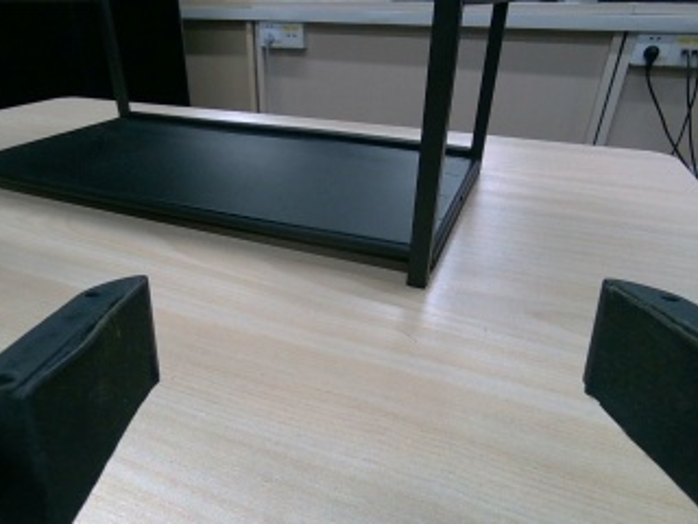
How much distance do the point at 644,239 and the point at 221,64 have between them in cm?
166.6

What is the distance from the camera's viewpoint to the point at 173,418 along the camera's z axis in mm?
201

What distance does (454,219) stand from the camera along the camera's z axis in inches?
15.64

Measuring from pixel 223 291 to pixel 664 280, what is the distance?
0.963 ft

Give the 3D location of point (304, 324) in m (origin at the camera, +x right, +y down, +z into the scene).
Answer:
(-0.025, 0.034, 0.263)

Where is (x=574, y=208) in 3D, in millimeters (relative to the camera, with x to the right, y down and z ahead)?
(202, -48, 435)

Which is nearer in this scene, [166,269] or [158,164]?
[166,269]

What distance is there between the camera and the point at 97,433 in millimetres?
71

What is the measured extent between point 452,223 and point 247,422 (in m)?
0.249

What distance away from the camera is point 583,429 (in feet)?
0.688

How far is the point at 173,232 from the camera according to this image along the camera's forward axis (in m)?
0.354

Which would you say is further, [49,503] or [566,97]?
[566,97]

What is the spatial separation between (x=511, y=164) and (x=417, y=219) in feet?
0.989

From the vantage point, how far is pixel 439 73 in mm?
246

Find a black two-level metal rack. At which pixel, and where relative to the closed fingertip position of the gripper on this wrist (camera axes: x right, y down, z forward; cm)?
(223, 173), offset (-12.4, -9.1, 33.7)

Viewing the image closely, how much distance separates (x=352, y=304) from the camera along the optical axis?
0.282m

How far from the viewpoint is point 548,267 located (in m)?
0.336

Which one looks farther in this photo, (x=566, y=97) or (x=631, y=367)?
(x=566, y=97)
